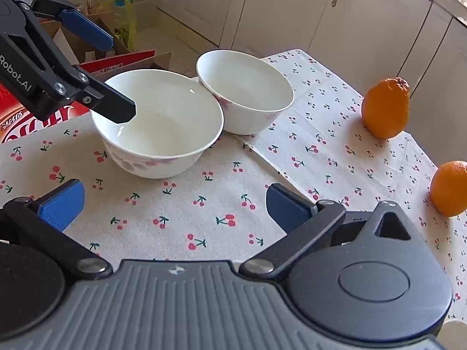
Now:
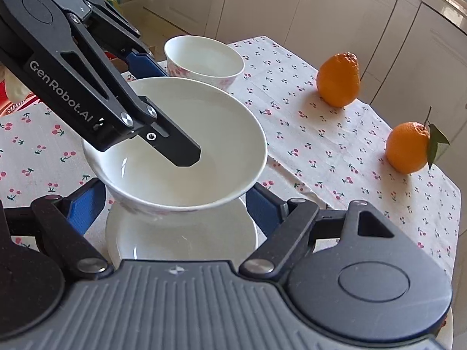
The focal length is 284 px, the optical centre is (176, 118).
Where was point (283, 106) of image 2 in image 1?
[329, 140]
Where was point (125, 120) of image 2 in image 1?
moved
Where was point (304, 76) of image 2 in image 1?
[345, 100]
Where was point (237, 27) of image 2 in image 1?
[256, 33]
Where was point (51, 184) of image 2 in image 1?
hidden
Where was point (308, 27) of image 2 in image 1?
[333, 37]
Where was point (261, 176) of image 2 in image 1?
hidden
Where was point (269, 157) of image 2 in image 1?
hidden
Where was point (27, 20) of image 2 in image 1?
moved
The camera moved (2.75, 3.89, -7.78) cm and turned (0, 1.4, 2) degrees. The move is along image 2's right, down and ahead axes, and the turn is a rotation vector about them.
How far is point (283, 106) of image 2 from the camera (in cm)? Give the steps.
In image 1: (329, 140)
Lens distortion: too large to triangulate
Depth ≈ 40.7 cm
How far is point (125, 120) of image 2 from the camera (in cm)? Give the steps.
In image 1: it moved, so can't triangulate
Depth ≈ 11.3 cm
